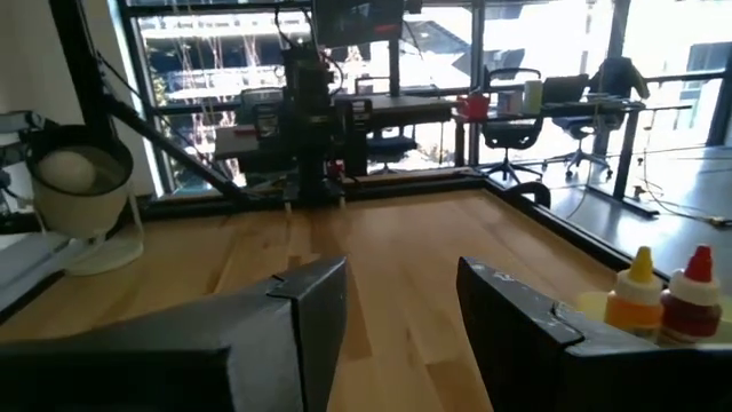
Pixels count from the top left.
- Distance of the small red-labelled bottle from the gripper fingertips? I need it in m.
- Around 0.264 m.
